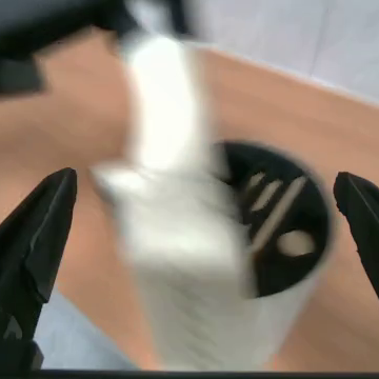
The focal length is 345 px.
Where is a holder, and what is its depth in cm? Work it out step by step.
Location: (279, 228)
Endpoints: (249, 250), (331, 238)
Size in the image = sqrt((331 - 249)^2 + (250 - 238)^2) = 83 px
Actual size: about 5.4 cm
Depth = focal length * actual size / size in the image = 345 * 5.4 / 83 = 22.4 cm
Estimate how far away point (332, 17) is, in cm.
58.7
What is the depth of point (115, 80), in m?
0.747
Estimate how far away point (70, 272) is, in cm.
44.4
